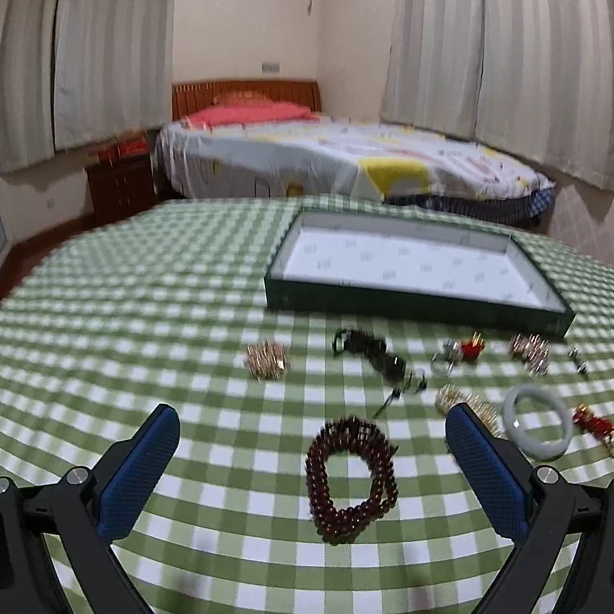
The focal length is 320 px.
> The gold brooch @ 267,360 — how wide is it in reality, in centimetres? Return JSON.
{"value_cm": 3.5}
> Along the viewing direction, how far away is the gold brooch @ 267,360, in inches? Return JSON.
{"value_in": 9.8}
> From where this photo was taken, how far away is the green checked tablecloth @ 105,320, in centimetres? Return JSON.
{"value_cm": 28.4}
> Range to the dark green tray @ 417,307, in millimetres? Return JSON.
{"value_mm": 284}
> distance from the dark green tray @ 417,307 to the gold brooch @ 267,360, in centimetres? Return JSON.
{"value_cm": 14.2}
